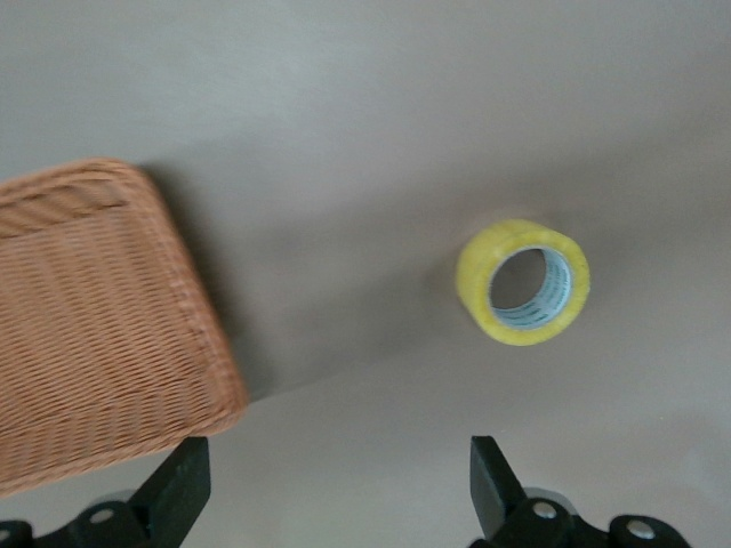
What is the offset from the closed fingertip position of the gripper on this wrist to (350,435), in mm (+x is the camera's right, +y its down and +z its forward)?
(-10, 103, 303)

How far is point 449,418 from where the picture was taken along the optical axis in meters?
0.473

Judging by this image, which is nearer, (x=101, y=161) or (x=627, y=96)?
(x=101, y=161)

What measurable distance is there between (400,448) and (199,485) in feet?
1.199

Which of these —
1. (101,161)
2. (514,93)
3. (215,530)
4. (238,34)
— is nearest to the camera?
(101,161)

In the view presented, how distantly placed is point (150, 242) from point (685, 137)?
49.7cm

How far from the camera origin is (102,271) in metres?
0.389

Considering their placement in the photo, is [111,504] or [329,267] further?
[329,267]

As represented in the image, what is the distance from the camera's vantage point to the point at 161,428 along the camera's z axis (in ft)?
1.274

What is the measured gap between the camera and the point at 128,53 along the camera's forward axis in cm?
34.8

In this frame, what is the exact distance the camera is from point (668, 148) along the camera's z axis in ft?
1.345

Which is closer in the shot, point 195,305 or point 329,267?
point 195,305

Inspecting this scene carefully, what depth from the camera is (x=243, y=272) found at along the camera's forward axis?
406 millimetres

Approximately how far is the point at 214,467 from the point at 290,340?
6.58 inches

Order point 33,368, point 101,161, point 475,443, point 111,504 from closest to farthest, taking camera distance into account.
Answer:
point 111,504, point 475,443, point 101,161, point 33,368

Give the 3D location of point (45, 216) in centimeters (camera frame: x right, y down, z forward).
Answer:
(-25.9, -5.0, 35.1)

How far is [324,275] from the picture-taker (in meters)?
0.414

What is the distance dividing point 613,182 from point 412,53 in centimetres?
22.3

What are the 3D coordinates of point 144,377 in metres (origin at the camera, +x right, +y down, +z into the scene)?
(-0.216, 0.094, 0.422)

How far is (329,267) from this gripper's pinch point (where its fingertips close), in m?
0.260

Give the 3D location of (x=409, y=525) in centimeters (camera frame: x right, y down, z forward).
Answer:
(4.7, 28.7, 51.0)

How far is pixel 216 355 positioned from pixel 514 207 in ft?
0.971

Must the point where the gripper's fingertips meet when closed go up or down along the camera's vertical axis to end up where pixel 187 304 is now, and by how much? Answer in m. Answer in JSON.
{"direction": "up", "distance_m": 0.043}

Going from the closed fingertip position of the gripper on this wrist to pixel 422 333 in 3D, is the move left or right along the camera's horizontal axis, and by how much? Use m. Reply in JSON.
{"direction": "right", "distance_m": 0.063}

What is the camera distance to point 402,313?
433 millimetres

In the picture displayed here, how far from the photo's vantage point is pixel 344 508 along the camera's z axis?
0.495 m

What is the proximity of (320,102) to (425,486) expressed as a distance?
416mm
